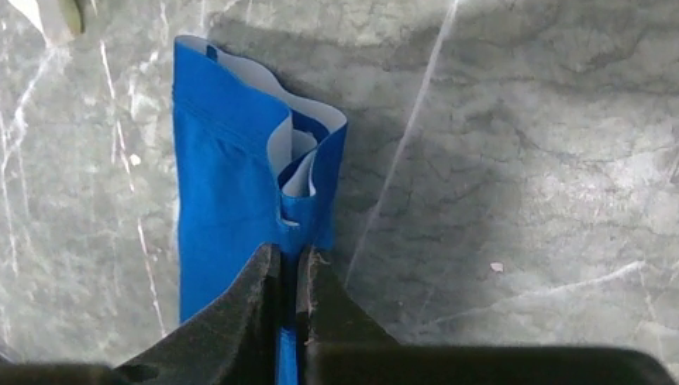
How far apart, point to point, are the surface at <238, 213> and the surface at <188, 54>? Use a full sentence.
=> The distance separating the surface at <238, 213> and the surface at <188, 54> is roughly 7cm.
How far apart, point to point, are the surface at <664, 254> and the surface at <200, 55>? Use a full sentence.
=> The distance separating the surface at <664, 254> and the surface at <200, 55> is roughly 18cm.
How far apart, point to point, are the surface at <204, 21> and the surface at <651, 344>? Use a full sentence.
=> The distance separating the surface at <204, 21> and the surface at <651, 344> is roughly 20cm.
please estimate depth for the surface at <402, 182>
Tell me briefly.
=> The depth of the surface at <402, 182> is 22cm.
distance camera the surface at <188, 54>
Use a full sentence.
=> The distance from the camera to the surface at <188, 54> is 24cm.
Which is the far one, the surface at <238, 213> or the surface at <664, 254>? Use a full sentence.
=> Checking the surface at <238, 213> against the surface at <664, 254>, the farther from the camera turns out to be the surface at <238, 213>.
